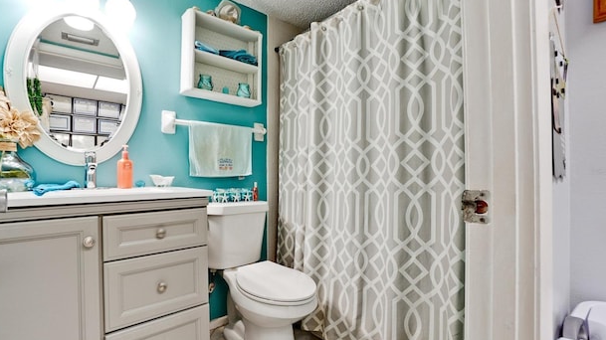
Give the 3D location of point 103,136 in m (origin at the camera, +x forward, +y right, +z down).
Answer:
(1.55, -1.03, -0.17)

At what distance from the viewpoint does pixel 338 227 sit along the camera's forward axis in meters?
1.76

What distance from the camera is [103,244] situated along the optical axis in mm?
1105

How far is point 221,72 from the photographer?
2021 millimetres

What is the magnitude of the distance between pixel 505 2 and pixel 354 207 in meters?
1.27

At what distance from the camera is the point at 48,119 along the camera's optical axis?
141cm

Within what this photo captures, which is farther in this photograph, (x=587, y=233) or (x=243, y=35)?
(x=243, y=35)

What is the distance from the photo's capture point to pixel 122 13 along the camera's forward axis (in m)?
1.52

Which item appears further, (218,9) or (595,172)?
(218,9)

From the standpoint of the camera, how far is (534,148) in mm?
527

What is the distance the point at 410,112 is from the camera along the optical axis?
56.7 inches

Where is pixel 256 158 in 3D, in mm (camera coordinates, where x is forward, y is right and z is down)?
(2196, -343, -84)

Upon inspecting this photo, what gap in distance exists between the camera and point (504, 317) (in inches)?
21.3

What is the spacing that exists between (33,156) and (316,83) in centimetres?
151

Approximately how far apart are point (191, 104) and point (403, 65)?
1.28 m

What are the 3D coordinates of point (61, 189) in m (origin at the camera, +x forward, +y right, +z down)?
(1.33, -1.08, 0.09)

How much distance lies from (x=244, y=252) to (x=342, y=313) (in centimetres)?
68

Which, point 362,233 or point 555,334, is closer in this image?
point 555,334

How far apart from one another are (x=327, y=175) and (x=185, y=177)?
89 cm

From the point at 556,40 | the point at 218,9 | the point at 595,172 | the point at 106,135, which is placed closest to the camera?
the point at 556,40

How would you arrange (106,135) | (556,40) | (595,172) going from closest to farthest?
(556,40)
(595,172)
(106,135)

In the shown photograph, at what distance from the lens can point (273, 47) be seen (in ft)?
7.47

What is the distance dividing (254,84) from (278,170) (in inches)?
25.9
